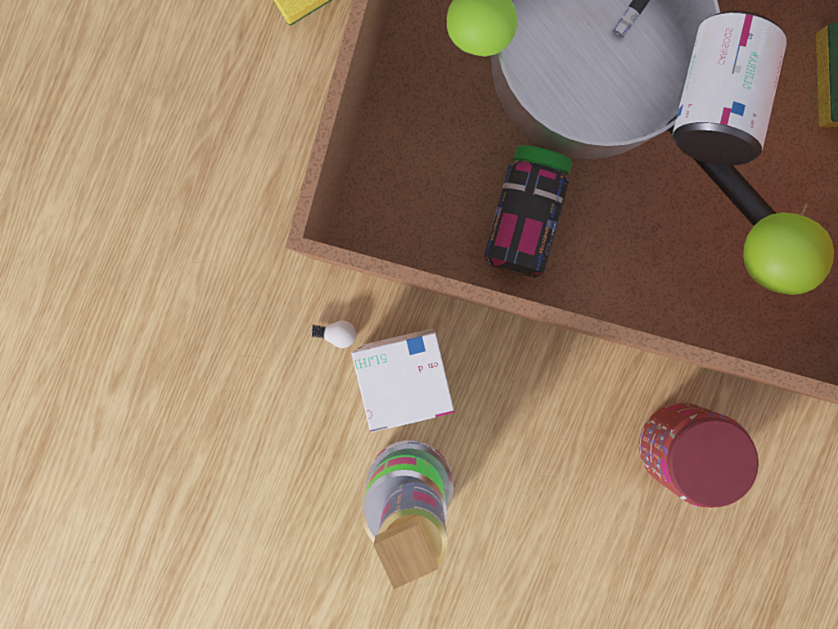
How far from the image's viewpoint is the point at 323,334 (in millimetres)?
1125

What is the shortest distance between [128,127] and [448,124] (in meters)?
0.315

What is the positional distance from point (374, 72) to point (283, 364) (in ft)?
0.988

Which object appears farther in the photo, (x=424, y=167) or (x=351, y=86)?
(x=424, y=167)

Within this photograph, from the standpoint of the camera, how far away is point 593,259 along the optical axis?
1.139 m

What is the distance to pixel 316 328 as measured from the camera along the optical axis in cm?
112.4

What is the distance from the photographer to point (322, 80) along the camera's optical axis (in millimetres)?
1140

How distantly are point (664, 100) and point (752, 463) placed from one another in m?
0.365

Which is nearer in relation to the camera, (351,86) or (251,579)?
(351,86)

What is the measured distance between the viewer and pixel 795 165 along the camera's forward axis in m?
1.138

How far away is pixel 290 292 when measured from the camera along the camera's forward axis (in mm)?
1142

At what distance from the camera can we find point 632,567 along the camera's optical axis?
114.4 cm

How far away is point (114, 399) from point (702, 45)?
2.113 ft

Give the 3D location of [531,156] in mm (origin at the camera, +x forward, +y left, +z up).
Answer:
(1083, -105, 148)

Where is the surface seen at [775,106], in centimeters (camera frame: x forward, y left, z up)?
(113.7, -35.1, 20.4)

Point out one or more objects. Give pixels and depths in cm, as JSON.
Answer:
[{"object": "block", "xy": [405, 552], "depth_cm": 82.9}, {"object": "bulb", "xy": [335, 333], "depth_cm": 111.7}]

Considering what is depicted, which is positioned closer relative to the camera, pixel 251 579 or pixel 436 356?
pixel 436 356

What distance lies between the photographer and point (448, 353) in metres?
1.142
